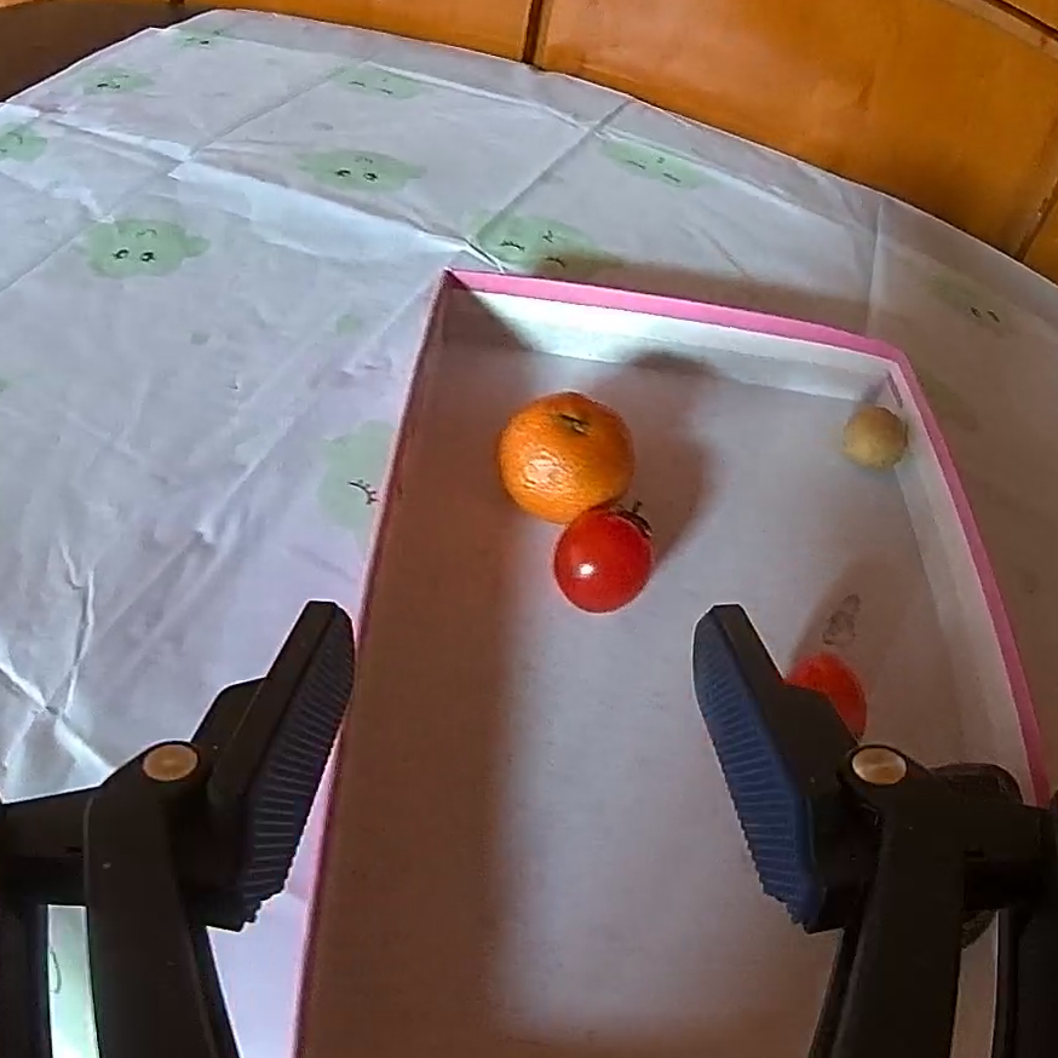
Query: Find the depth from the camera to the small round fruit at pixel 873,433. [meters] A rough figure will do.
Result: ~0.25m
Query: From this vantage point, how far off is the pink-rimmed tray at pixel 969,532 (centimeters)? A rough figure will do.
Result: ~21cm
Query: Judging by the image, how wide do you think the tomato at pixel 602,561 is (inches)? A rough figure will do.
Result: ~1in
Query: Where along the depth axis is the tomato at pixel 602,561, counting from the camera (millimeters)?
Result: ~193mm
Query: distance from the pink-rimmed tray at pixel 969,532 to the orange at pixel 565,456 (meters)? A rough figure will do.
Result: ~0.14m
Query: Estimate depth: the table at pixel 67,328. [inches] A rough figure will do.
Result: ~10in
